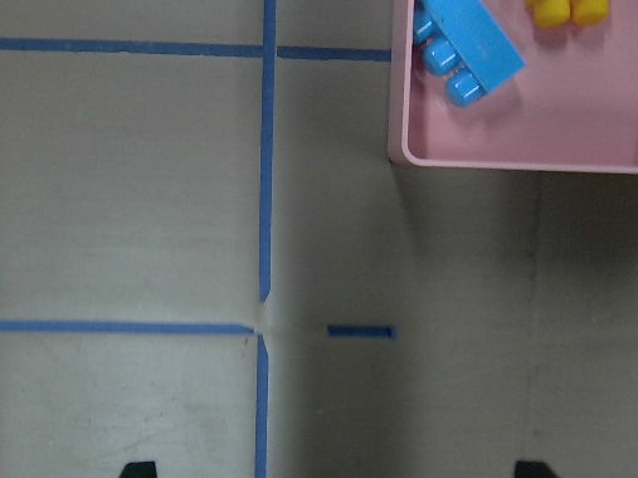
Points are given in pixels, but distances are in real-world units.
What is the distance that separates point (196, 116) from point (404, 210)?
0.636ft

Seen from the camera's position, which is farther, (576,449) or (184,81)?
(576,449)

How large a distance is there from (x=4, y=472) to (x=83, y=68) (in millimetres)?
358

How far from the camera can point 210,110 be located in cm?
49.2

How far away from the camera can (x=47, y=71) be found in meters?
0.48

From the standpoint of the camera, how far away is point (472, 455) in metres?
0.52

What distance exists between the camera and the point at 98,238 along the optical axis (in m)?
0.49

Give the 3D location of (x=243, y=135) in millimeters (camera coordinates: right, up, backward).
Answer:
(-64, 88, -495)

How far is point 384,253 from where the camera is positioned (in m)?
0.51

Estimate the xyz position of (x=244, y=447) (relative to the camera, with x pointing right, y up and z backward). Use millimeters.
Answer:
(-66, -184, -508)

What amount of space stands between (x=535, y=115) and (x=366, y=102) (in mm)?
143

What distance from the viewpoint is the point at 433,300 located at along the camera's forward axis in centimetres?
51.3

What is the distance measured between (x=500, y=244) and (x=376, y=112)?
0.16 metres

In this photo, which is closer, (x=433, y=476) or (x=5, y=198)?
(x=5, y=198)

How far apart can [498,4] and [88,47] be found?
0.34 m

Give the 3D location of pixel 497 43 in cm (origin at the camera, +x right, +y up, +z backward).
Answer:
(13.9, 15.3, -46.8)

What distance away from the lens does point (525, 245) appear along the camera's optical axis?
0.52m

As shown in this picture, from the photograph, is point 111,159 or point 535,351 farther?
point 535,351

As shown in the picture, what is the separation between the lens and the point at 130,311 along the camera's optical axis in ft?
1.63

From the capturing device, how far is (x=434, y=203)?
0.51 metres

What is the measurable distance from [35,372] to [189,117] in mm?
258
